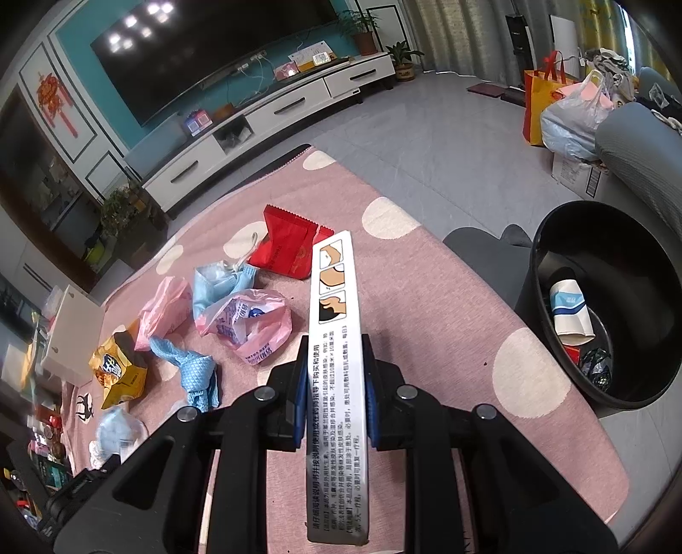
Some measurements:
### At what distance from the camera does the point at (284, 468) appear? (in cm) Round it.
16 cm

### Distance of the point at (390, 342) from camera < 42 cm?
Yep

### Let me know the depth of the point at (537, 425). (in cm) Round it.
12 cm

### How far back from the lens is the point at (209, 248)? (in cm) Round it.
36 cm

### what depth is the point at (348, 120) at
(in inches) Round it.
59 in

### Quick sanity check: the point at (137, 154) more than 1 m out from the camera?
Yep

